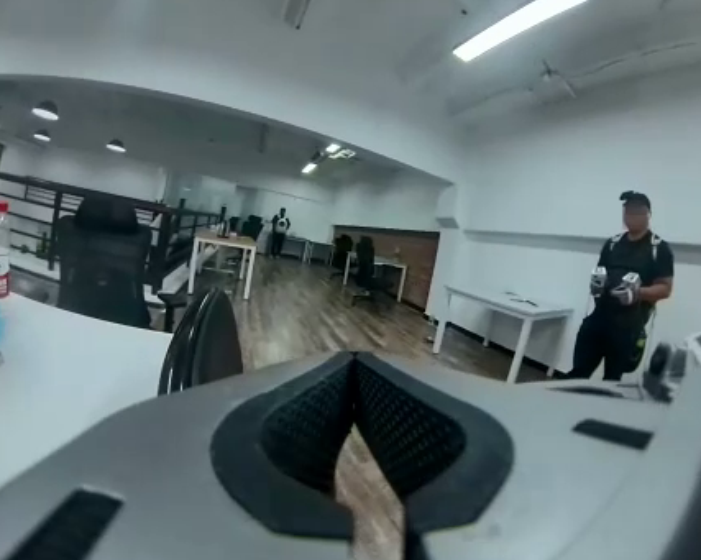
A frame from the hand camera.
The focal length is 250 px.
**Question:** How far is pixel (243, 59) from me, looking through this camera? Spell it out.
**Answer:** One hundred ninety-two centimetres.

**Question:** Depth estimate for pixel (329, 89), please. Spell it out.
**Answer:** Two hundred thirty-six centimetres.

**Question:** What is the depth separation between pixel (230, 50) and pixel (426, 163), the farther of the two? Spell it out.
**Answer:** One hundred twenty-four centimetres.

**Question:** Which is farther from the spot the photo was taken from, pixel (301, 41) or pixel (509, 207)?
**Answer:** Pixel (509, 207).

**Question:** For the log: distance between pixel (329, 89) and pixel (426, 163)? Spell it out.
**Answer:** One hundred sixty-three centimetres.

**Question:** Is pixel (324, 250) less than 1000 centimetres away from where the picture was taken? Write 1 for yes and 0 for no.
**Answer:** 1

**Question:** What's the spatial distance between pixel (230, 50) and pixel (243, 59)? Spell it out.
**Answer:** Twenty centimetres.

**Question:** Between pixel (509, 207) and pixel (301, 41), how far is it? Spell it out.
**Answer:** Three hundred thirty-five centimetres.

